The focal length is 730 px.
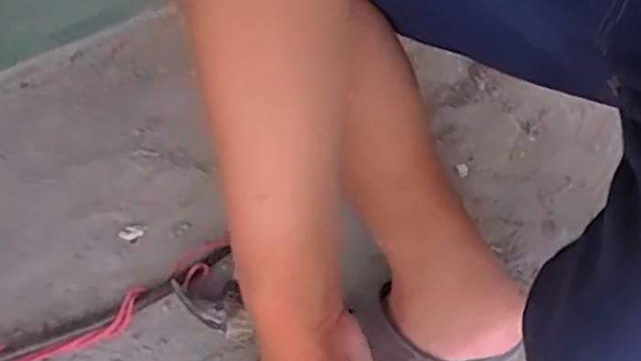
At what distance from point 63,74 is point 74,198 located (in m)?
0.204

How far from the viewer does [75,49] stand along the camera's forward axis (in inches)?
38.55

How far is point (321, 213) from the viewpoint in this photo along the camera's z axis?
0.377 meters

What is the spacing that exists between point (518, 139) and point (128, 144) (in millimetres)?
458

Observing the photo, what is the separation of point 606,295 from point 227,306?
1.592 ft

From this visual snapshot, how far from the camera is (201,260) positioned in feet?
2.384

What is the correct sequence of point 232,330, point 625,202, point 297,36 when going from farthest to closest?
point 232,330 > point 297,36 > point 625,202

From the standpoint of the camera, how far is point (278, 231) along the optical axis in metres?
0.365

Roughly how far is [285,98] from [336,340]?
0.414 ft

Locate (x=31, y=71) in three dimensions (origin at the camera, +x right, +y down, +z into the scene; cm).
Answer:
(-35.5, -13.3, 93.7)

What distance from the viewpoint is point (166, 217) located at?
2.622 ft

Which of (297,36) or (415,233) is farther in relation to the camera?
(415,233)

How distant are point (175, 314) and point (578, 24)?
18.09 inches

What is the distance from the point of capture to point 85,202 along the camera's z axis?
835 mm

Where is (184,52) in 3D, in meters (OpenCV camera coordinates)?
(-0.174, -0.164, 0.969)

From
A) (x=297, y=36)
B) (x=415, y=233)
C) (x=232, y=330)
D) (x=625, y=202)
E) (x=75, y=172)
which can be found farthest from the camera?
(x=75, y=172)

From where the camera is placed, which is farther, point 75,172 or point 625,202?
point 75,172

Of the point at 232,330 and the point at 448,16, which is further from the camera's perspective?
the point at 232,330

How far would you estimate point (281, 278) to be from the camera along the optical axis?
36.3 centimetres

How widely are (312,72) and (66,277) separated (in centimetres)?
48.4

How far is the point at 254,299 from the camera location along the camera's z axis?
36.0 cm

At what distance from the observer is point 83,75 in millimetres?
976

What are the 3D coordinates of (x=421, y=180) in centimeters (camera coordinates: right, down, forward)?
(7.3, 0.0, 52.1)
